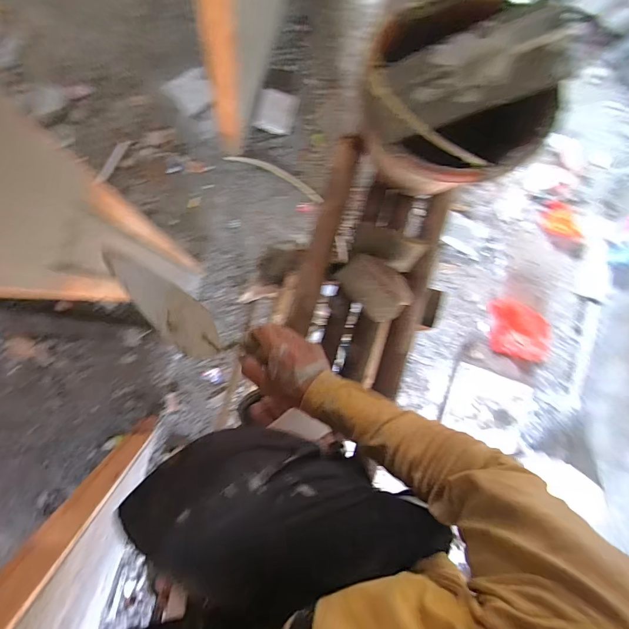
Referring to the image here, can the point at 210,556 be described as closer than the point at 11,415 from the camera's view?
Yes

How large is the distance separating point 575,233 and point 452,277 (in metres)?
0.769

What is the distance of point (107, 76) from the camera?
7.199 feet

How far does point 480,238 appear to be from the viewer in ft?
8.263

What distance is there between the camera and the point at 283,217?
2278 mm

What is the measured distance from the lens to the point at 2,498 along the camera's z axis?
6.650ft

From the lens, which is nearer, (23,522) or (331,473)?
(331,473)

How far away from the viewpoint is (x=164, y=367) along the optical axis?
2.233m

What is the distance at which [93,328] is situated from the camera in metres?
2.118

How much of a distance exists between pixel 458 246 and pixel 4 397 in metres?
3.049

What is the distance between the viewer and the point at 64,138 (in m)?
2.091

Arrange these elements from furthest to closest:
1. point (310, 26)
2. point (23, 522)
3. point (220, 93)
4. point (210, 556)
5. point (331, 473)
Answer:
point (310, 26) > point (23, 522) > point (220, 93) > point (331, 473) > point (210, 556)

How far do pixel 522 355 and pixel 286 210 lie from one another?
190.4cm

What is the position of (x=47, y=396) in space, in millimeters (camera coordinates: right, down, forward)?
(-1560, 479, 2072)

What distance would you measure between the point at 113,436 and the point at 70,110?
195.6cm

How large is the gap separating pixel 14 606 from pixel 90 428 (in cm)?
132.7

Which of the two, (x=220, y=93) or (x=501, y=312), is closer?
(x=220, y=93)

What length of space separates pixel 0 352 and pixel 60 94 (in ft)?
5.043

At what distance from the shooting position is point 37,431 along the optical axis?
2074 mm

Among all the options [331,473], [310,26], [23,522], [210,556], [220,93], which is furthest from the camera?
[310,26]

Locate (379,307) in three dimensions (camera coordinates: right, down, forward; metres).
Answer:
(0.112, -0.013, 0.610)

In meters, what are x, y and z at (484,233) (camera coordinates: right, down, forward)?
(1.178, -0.559, 2.456)

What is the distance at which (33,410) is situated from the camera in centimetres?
204.9
